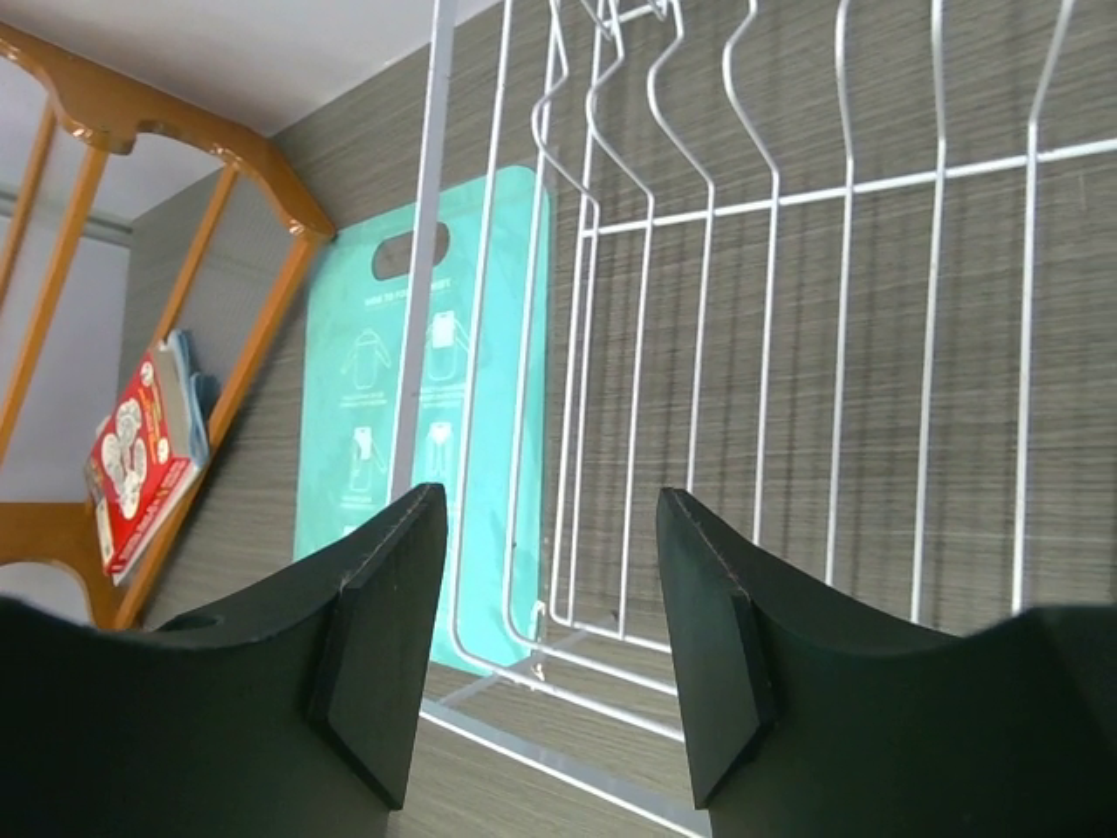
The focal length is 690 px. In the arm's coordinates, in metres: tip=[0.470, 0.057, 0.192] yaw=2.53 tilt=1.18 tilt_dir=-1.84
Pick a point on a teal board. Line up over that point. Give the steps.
Teal board: at (355, 309)
Where the gripper would land: (819, 522)
Error right in the image ≈ -0.328 m
Error up in the image ≈ 0.159 m
Image right, in the arm's axes = (cos(yaw), sin(yaw)) = (cos(2.53), sin(2.53)) = (-0.819, 0.574)
Image up, in the arm's axes = (-sin(yaw), cos(yaw)) = (-0.574, -0.819)
Move = error right × image right + error up × image up = -0.328 × (-0.819, 0.574) + 0.159 × (-0.574, -0.819) = (0.177, -0.318) m
New position = tip + move = (0.470, 0.057) + (0.177, -0.318) = (0.647, -0.261) m
Distance to move = √(0.177² + (-0.318)²) = 0.364 m
Lined up before moving (within 0.02 m)? 0.364 ≥ 0.02, so no
